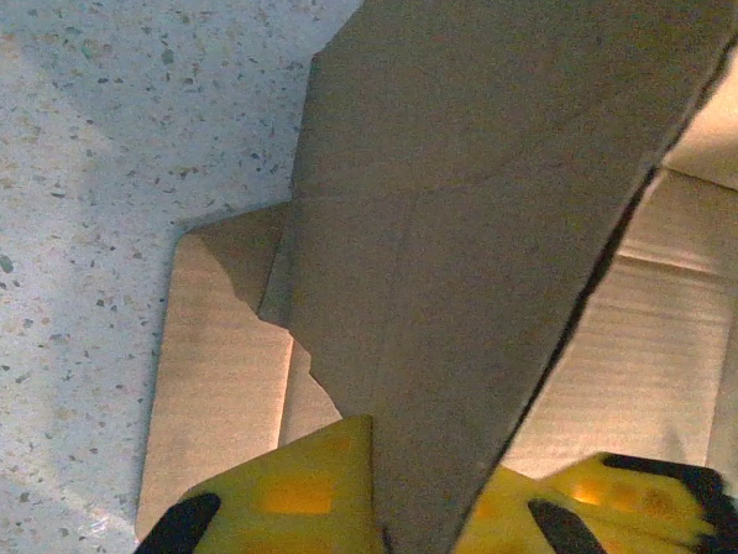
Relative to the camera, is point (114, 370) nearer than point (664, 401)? yes
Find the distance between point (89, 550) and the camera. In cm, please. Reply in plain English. 16.8 cm, roughly.
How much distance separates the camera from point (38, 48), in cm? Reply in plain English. The camera is 14.7 cm from point (38, 48).
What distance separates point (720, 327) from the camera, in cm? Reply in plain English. About 27.6 cm.
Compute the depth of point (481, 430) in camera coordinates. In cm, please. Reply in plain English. Estimated at 6.2 cm.
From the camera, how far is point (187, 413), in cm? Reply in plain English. Close to 17.5 cm.
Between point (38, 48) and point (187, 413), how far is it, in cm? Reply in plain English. Around 13.0 cm, point to point.
